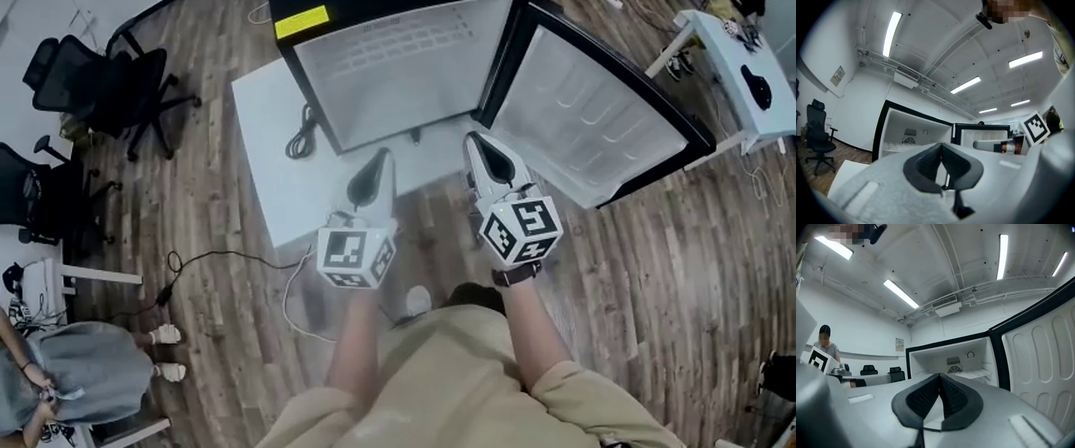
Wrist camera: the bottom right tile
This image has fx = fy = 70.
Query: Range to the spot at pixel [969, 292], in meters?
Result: ~2.399 m.
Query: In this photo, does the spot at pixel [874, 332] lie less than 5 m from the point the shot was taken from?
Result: Yes.
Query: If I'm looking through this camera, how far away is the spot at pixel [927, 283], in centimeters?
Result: ~217.4 cm.
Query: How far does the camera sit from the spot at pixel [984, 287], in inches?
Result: ~83.8 in.
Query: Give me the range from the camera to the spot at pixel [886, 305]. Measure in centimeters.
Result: ~260.7 cm.
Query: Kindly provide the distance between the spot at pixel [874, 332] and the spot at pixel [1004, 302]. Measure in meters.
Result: ~5.144 m.
